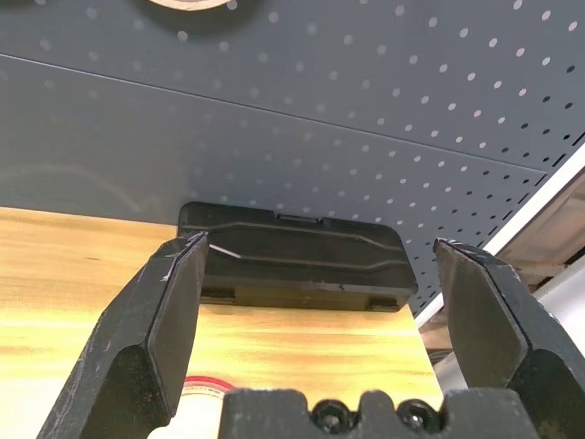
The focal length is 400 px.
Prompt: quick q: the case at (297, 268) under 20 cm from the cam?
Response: no

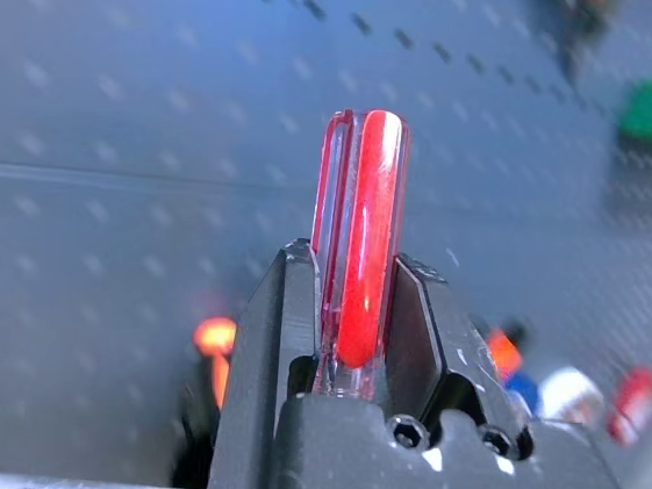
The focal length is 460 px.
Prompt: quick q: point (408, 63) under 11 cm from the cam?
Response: no

